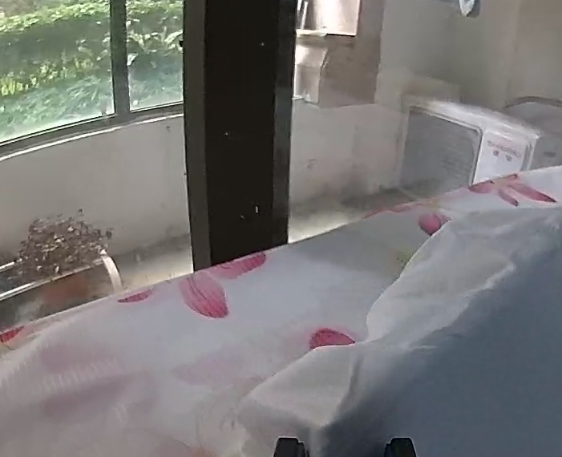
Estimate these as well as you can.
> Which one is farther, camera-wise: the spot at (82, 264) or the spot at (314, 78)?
The spot at (314, 78).
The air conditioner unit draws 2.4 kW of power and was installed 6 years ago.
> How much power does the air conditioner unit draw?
2.4 kW
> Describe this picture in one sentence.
A white cloth with a pink petal pattern and some pale crumpled material lie in front of a dark window frame, with a potted plant, an air conditioner unit and green bushes beyond.
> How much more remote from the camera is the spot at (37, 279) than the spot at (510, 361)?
1.29m.
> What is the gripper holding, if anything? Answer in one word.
Nothing
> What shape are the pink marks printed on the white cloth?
Like flower petals
